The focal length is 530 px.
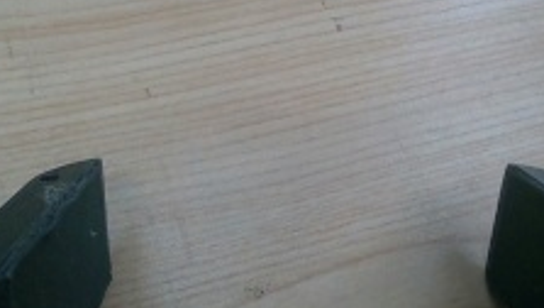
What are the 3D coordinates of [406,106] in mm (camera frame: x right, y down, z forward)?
(30, -11, 123)

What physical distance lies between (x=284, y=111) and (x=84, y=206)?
5.5 cm

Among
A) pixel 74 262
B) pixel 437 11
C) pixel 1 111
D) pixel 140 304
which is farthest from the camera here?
pixel 437 11

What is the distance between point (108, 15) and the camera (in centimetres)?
13.4

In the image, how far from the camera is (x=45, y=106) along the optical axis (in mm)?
119

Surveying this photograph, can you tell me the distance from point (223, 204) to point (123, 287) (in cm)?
2.6

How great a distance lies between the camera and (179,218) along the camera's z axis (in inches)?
4.20

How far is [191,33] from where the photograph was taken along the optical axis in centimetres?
13.2

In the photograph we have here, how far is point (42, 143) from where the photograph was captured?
114 millimetres

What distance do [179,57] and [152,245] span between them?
0.156 feet

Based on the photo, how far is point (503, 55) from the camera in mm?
132

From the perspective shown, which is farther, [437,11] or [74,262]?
[437,11]

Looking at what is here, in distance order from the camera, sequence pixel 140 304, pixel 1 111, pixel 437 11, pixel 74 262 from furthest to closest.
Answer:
pixel 437 11 > pixel 1 111 > pixel 140 304 > pixel 74 262

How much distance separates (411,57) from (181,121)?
0.187 ft

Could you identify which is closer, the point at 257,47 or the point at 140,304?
the point at 140,304

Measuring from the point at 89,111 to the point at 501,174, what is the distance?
9.2cm

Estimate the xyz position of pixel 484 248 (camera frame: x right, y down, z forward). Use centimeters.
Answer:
(4.2, 1.9, 10.6)

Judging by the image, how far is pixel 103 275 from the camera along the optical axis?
3.79 inches

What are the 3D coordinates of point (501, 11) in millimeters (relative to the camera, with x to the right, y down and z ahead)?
(58, -36, 139)

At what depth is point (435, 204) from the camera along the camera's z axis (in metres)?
0.111

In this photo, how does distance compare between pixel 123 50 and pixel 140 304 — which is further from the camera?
pixel 123 50

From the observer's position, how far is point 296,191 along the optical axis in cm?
11.1
